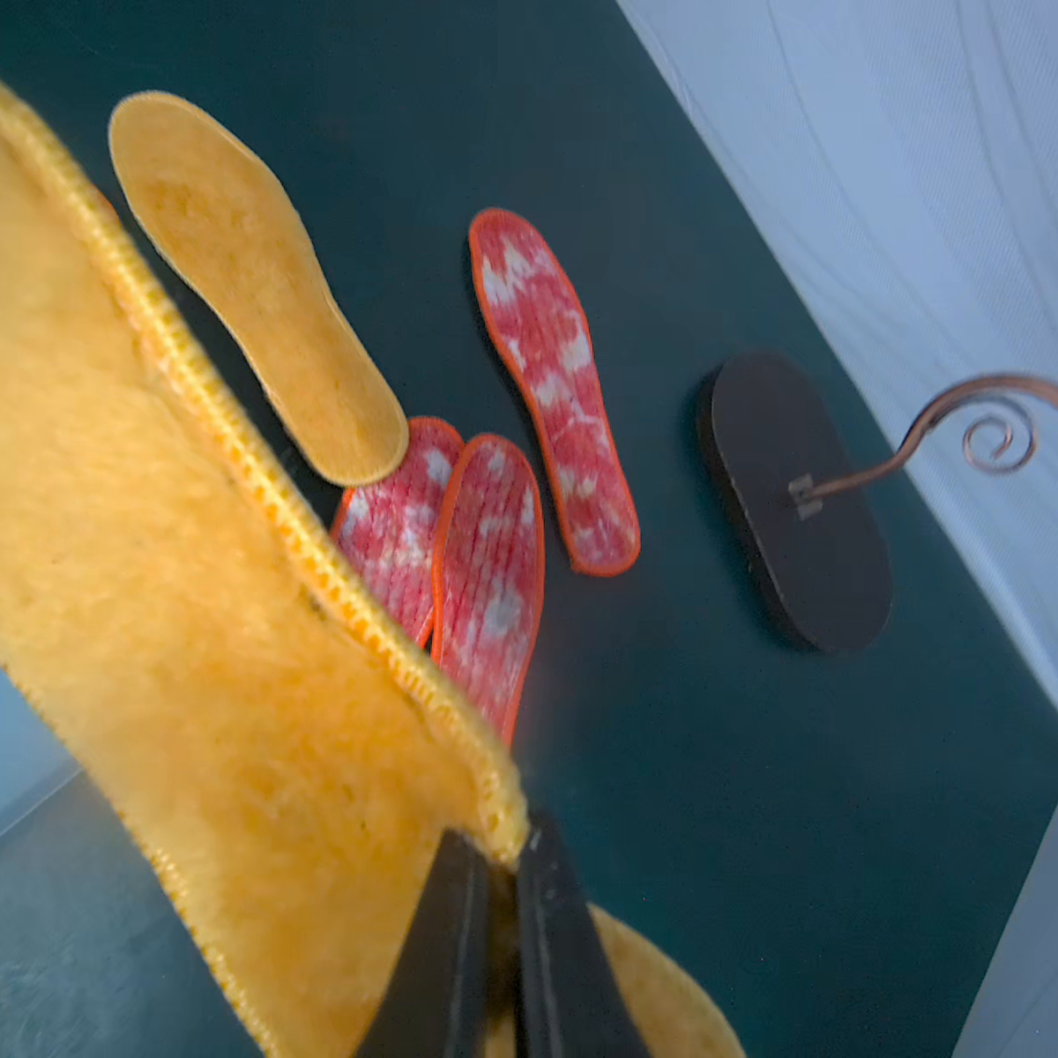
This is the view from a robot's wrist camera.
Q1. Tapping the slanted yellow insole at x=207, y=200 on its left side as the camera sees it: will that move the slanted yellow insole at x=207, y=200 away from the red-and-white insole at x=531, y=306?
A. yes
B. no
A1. B.

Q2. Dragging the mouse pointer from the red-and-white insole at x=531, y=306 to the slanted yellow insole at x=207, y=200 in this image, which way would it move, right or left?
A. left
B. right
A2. A.

